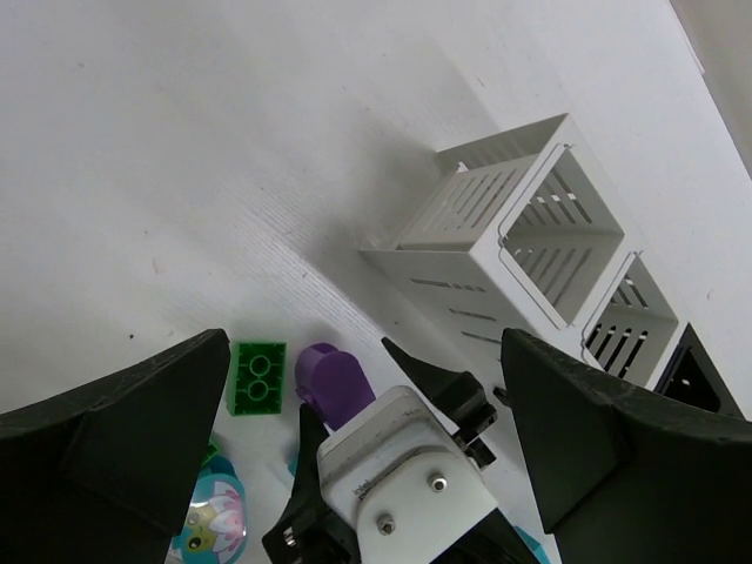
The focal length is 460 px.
**If the gripper's fingertips can go 0.097 meters, is the green lego at pixel [256, 364] too far away to reach in a straight line?**
yes

**Quick check: is the hand left or right of the purple lego at pixel [333, 382] in the frame?**
right

**Does moving the gripper forward 0.1 meters result in the fingertips stopping short of the purple lego at pixel [333, 382]?**
no

